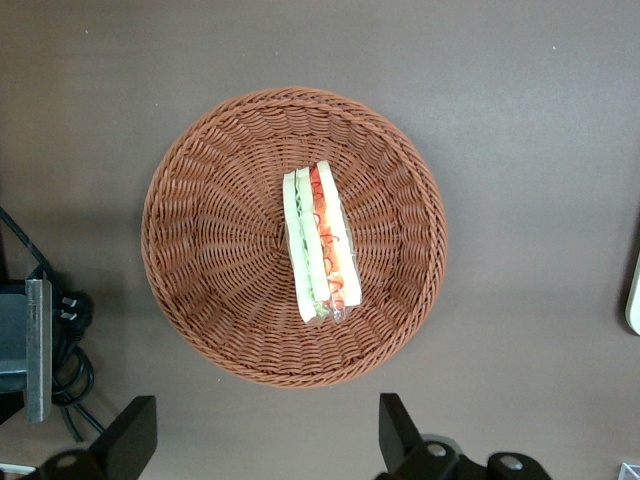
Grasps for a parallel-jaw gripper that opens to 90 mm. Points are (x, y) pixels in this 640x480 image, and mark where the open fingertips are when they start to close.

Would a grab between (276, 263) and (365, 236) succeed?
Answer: Yes

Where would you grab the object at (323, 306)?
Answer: [[273, 269], [370, 238]]

